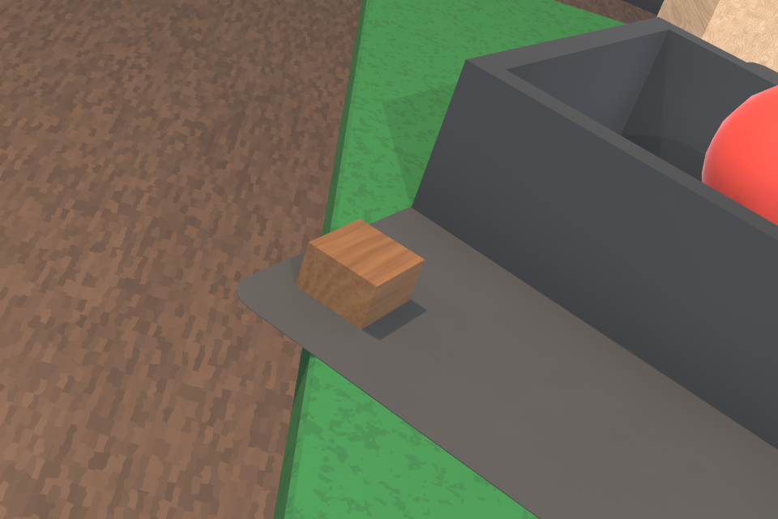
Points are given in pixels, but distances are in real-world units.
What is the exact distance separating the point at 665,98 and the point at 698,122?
22 mm

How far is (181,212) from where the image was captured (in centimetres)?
168.3

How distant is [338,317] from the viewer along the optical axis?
0.440 m

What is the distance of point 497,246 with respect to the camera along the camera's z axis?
0.511 metres

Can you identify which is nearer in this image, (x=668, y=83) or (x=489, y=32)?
(x=668, y=83)

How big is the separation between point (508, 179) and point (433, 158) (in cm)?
3.9

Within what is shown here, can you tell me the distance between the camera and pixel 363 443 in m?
0.384

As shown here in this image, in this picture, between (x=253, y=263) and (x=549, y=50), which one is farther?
(x=253, y=263)

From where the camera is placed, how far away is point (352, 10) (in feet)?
8.609

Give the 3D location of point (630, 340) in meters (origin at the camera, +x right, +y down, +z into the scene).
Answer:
(0.100, 0.034, 0.483)

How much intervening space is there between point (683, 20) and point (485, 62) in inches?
64.96

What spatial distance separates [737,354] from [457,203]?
0.137 m

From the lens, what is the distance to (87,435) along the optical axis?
1.246 meters

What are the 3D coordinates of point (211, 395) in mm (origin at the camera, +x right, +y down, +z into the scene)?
(-207, 159, 1363)

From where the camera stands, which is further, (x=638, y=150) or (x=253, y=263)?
(x=253, y=263)

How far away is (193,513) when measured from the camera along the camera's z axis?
1198 millimetres

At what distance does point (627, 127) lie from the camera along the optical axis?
0.664 metres
